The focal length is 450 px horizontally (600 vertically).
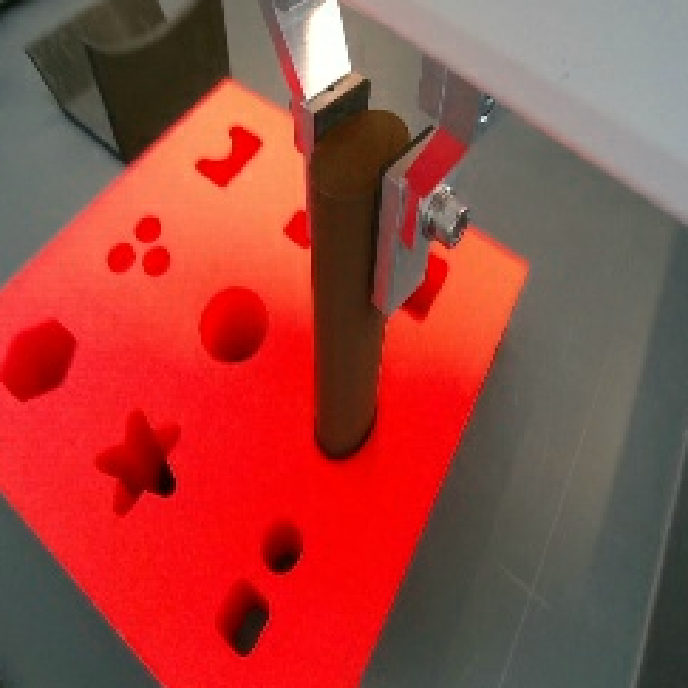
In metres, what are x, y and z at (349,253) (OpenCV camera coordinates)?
(0.002, -0.019, 0.125)

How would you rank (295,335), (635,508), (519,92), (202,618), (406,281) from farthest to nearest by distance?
(635,508), (295,335), (202,618), (406,281), (519,92)

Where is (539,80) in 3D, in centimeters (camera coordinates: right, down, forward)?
(3.1, -3.2, 7.1)

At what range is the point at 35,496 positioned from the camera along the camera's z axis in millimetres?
183

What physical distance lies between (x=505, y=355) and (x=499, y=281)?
0.054m

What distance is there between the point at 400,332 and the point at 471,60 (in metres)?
0.154

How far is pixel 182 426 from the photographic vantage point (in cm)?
19.9

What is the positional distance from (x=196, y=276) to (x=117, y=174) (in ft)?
0.524

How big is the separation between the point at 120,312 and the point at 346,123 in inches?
5.97

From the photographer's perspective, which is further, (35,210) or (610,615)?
(35,210)

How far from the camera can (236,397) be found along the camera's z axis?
20.7cm

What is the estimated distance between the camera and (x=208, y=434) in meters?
0.198

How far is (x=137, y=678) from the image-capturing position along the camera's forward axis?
20.0cm

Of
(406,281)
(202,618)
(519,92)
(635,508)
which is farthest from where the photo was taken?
(635,508)

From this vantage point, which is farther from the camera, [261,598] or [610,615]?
[610,615]

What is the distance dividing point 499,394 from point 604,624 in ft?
0.336

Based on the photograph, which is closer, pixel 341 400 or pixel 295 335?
pixel 341 400

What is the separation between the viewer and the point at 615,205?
34.9 cm

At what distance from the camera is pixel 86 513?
0.182m

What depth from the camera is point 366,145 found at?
0.126 metres

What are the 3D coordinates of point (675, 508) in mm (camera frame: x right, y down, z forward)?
(184, 69, 249)

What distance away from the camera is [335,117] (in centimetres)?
12.9

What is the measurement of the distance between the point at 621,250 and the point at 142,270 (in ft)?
1.075
